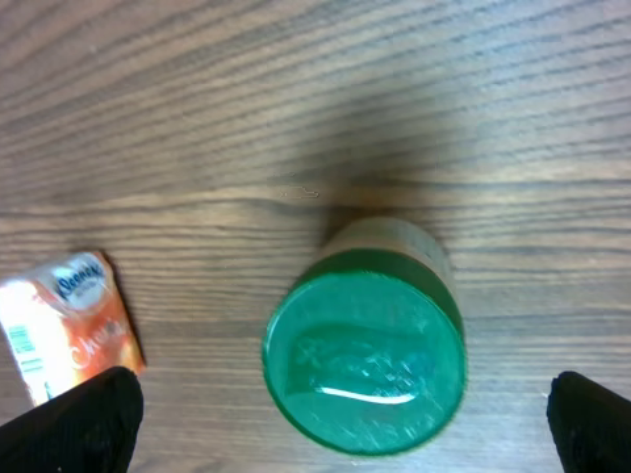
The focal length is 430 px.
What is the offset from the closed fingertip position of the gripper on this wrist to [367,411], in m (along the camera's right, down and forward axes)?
(0.008, 0.016, 0.028)

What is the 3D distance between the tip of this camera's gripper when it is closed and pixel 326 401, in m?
0.03

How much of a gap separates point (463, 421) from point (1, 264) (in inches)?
10.90

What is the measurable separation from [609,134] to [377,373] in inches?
5.70

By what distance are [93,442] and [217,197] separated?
0.15 m

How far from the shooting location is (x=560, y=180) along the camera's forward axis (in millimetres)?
180

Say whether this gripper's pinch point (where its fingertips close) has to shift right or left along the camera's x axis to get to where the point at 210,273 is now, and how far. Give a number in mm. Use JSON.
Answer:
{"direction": "left", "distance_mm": 62}

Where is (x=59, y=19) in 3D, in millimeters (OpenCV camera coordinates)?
(-126, -108, 219)

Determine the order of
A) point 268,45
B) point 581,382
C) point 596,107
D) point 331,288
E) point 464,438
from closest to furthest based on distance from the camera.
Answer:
point 581,382
point 331,288
point 596,107
point 268,45
point 464,438

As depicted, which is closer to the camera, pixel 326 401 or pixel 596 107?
pixel 326 401

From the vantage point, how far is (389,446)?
0.12 m

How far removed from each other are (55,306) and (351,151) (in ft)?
0.51

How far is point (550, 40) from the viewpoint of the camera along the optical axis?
0.17m

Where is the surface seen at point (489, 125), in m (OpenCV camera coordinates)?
(0.077, -0.049, 0.183)

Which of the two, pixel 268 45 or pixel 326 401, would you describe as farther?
pixel 268 45

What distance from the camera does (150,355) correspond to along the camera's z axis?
9.98 inches

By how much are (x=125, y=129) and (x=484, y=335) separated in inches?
8.21

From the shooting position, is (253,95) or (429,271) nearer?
(429,271)

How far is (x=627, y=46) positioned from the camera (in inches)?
6.42

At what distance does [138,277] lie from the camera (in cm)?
24.3

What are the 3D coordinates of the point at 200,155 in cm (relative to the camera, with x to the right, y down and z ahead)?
(-5.7, -4.0, 21.8)

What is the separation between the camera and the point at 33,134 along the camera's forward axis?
23.8 cm

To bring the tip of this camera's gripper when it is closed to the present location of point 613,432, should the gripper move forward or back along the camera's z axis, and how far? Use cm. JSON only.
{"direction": "back", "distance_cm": 2.6}

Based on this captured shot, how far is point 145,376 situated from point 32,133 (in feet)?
0.49

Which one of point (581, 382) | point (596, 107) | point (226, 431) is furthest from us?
point (226, 431)

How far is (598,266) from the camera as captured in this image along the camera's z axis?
184 mm

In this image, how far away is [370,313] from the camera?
12.1 centimetres
